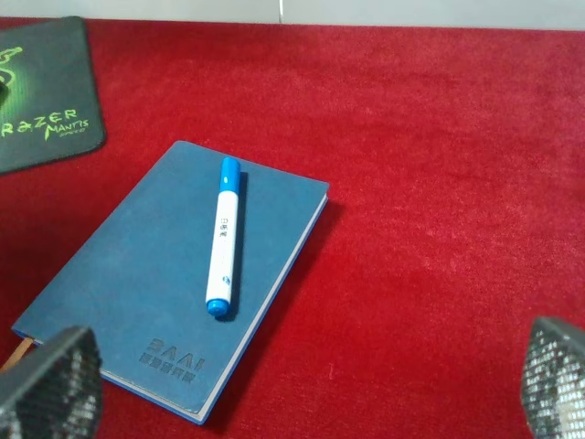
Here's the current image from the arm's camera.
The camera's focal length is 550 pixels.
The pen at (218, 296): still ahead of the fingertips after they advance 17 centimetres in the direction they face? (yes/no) Yes.
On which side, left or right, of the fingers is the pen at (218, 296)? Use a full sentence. Aligning the TCP with the pen at (218, 296) requires a shift to the left.
